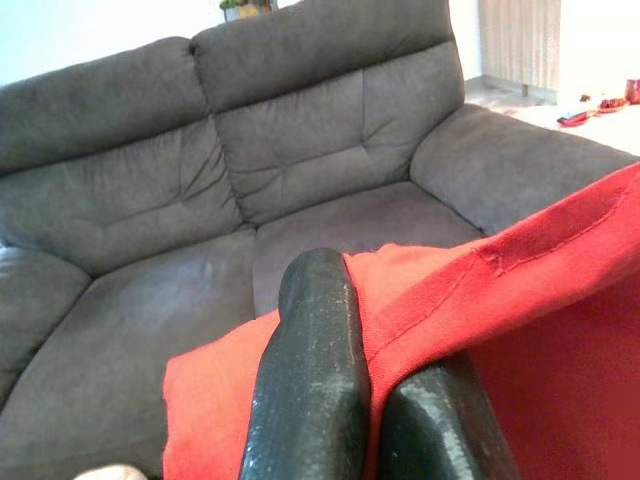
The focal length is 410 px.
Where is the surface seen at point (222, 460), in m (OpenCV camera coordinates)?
(-0.019, 0.042, 0.077)

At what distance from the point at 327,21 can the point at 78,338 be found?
892 mm

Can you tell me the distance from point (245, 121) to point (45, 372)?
27.40 inches

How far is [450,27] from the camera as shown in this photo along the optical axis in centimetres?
104.3

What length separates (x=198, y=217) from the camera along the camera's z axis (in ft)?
3.46

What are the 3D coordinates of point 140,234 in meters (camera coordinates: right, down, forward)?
(-0.471, -0.010, 1.043)

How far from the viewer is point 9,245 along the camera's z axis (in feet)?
3.50

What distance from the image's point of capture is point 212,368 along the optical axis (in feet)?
0.33

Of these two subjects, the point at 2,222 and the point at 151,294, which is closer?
the point at 151,294

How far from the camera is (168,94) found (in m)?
1.00

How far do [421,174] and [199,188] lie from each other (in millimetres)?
564

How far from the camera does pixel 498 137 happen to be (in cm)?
86.7

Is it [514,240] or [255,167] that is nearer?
[514,240]

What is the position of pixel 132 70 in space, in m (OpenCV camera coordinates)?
(-0.461, -0.405, 0.976)

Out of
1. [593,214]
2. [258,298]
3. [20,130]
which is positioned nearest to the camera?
[593,214]

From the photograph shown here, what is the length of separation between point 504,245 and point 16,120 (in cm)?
122.1

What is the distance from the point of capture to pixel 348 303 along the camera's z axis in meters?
0.07

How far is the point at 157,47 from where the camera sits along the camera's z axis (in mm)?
994

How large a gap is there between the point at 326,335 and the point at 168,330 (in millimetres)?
765

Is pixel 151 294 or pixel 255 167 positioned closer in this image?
pixel 151 294

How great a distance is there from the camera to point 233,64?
3.251 ft

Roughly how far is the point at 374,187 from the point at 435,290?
1.01 metres

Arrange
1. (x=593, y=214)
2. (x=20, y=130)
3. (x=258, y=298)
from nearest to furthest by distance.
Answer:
(x=593, y=214), (x=258, y=298), (x=20, y=130)
